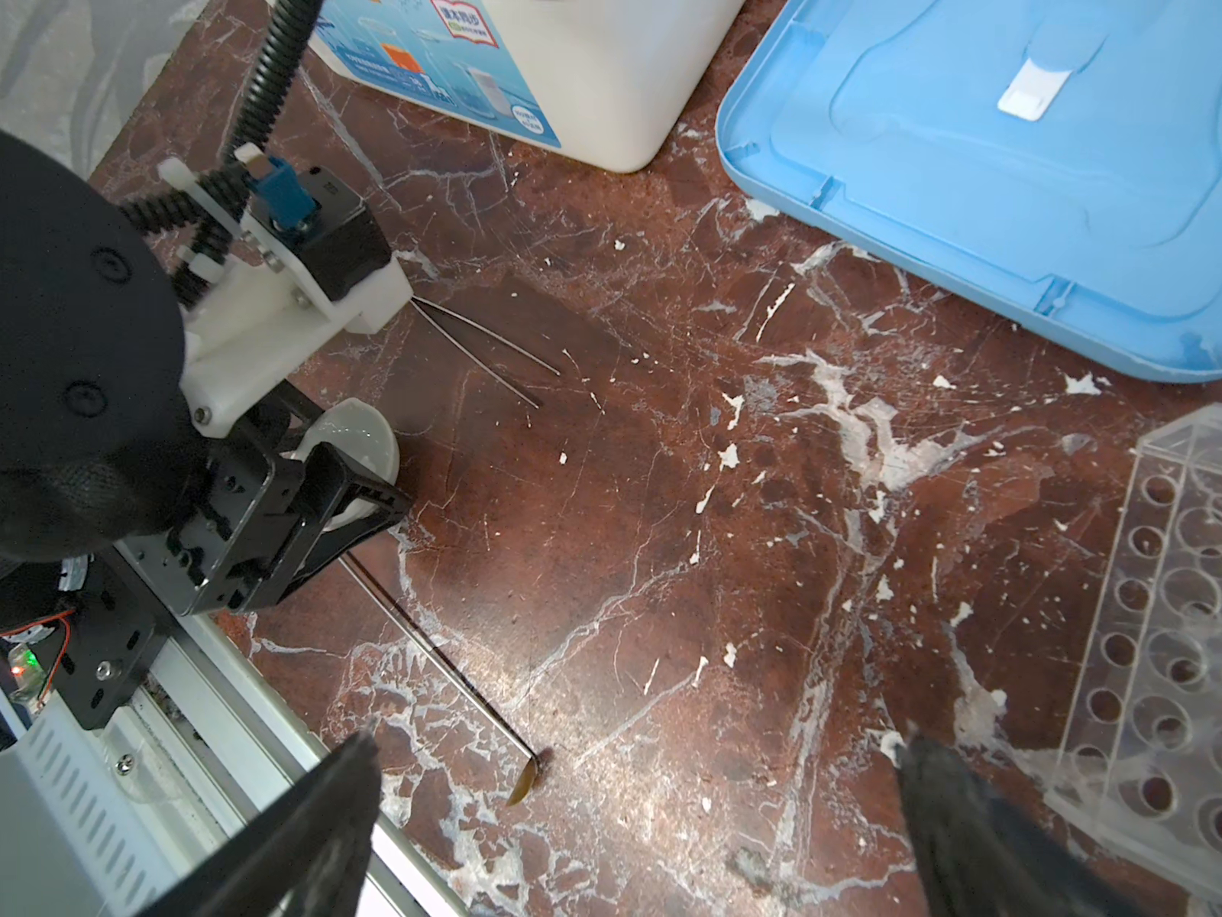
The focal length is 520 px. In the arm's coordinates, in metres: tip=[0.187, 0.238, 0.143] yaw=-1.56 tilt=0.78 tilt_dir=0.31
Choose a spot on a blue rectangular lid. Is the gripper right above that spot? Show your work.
Blue rectangular lid: at (1118, 166)
Where the gripper would land: (719, 676)
Error right in the image ~ 0.178 m
Error up in the image ~ 0.192 m
Image right, in the arm's axes = (cos(yaw), sin(yaw)) = (cos(-1.56), sin(-1.56)) = (0.011, -1.000)
Image up, in the arm's axes = (-sin(yaw), cos(yaw)) = (1.000, 0.011)
Move = error right * image right + error up * image up = 0.178 * (0.011, -1.000) + 0.192 * (1.000, 0.011) = (0.194, -0.176) m
Target = tip + move = (0.187, 0.238) + (0.194, -0.176) = (0.381, 0.062) m
Distance to move = sqrt(0.194**2 + (-0.176)**2) = 0.262 m
Lined up (within 0.02 m)? 0.262 >= 0.02, so no
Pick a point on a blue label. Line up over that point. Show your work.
Blue label: at (425, 49)
Where the gripper would land: (719, 676)
Error right in the image ~ -0.135 m
Error up in the image ~ 0.300 m
Image right, in the arm's axes = (cos(yaw), sin(yaw)) = (cos(-1.56), sin(-1.56)) = (0.011, -1.000)
Image up, in the arm's axes = (-sin(yaw), cos(yaw)) = (1.000, 0.011)
Move = error right * image right + error up * image up = -0.135 * (0.011, -1.000) + 0.300 * (1.000, 0.011) = (0.299, 0.138) m
Target = tip + move = (0.187, 0.238) + (0.299, 0.138) = (0.486, 0.376) m
Distance to move = sqrt(0.299**2 + 0.138**2) = 0.329 m
Lined up before the move (within 0.02 m)? 0.329 >= 0.02, so no
